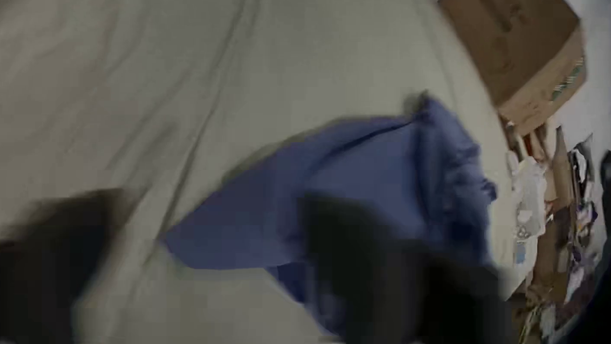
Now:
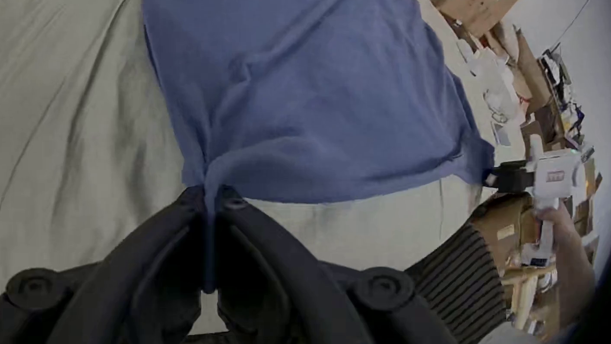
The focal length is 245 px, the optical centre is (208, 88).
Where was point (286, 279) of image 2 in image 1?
on the gripper
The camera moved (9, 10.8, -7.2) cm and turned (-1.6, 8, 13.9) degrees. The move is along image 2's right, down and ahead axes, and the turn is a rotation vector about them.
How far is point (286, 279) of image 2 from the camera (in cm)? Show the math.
In image 1: it moves with the camera, so can't triangulate
Depth by eye ≈ 4.8 cm
